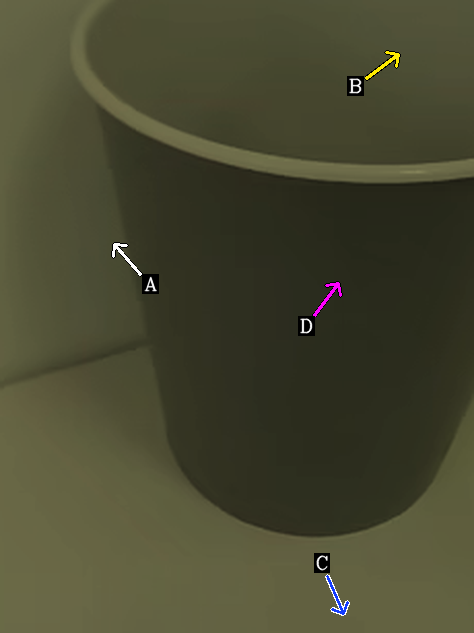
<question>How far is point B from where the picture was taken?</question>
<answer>39.8cm</answer>
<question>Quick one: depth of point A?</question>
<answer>45.5cm</answer>
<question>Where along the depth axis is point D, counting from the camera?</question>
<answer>27.7cm</answer>
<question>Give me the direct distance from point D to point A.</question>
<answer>20.8cm</answer>
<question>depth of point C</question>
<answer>37.8cm</answer>
